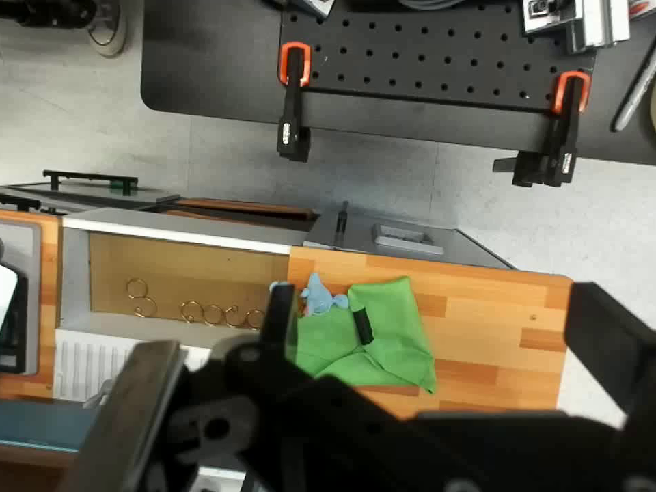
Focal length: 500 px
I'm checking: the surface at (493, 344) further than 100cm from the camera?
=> No
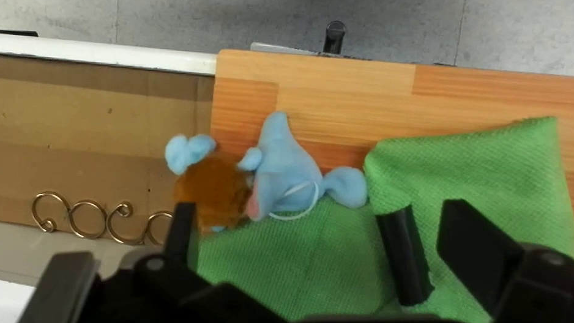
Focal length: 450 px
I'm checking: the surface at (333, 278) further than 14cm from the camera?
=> Yes
